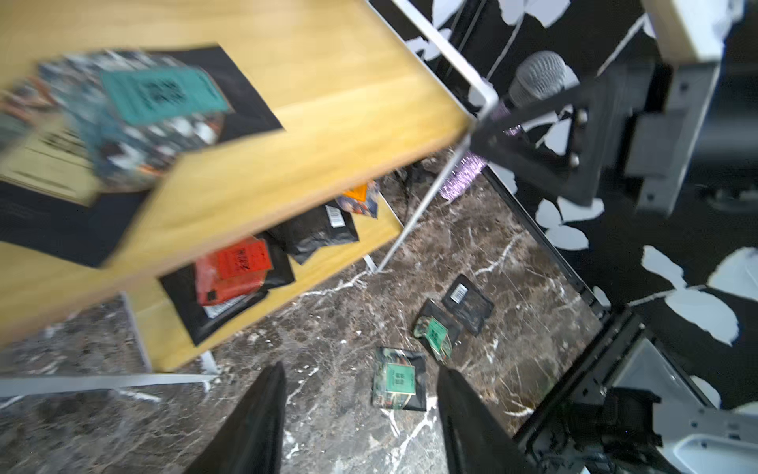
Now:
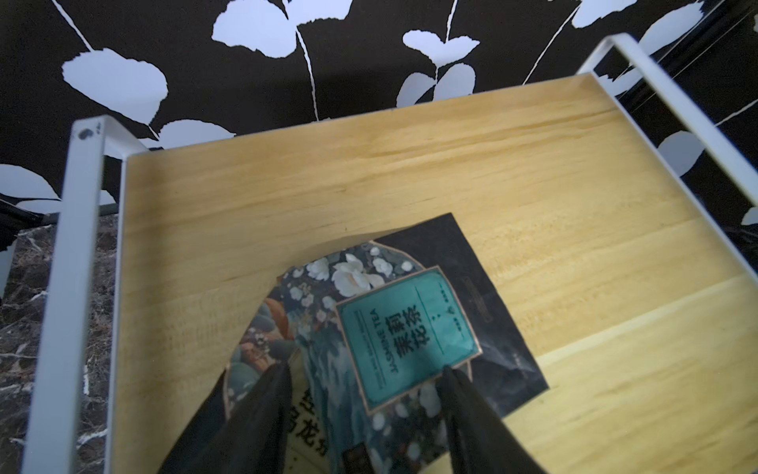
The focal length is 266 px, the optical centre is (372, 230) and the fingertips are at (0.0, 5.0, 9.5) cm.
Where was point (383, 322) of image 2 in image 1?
[142, 85]
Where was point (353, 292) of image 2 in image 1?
[116, 69]
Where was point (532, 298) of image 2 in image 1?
[275, 84]
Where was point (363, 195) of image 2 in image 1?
[135, 25]
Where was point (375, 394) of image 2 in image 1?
[130, 118]
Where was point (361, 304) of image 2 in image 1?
[122, 75]
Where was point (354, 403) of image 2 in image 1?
[108, 121]
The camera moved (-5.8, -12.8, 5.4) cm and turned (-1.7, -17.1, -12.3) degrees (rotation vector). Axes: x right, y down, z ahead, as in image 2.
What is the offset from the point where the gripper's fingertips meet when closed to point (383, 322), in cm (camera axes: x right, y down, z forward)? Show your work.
In image 1: (142, 85)
Lens distortion: small
Without the rotation = (142, 85) rotated by (1.7, 17.1, 12.3) degrees = (281, 68)
Parallax in y = 68 − 322 = -254 px
Pixels from centre = 68 − 230 = -162 px
Depth = (focal length × move down − pixels from centre × move ahead) / parallax = (266 × (-12.8) − (-162) × 5.4) / (-254) = (-3404.8 − (-874.8)) / (-254) = -2530 / (-254) = 10.0 cm
Right of the camera ≈ 0.4 cm
Down from the camera ≈ 3.2 cm
From the fingertips = (right, down, depth) − fingertips = (0.4, 3.2, 10.0) − (0.0, 5.0, 9.5) = (0.4, -1.8, 0.5) cm
Would closing now pinch that exact spot? maybe
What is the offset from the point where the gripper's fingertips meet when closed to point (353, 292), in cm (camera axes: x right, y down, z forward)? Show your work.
In image 1: (116, 69)
Lens distortion: small
Without the rotation = (116, 69) rotated by (1.7, 17.1, 12.3) degrees = (266, 53)
Parallax in y = 53 − 292 = -239 px
Pixels from centre = 53 − 230 = -177 px
Depth = (focal length × move down − pixels from centre × move ahead) / parallax = (266 × (-12.8) − (-177) × 5.4) / (-239) = (-3404.8 − (-955.8)) / (-239) = -2449 / (-239) = 10.2 cm
Right of the camera ≈ -0.7 cm
Down from the camera ≈ 2.2 cm
From the fingertips = (right, down, depth) − fingertips = (-0.7, 2.2, 10.2) − (0.0, 5.0, 9.5) = (-0.7, -2.8, 0.7) cm
Would closing now pinch that exact spot? no
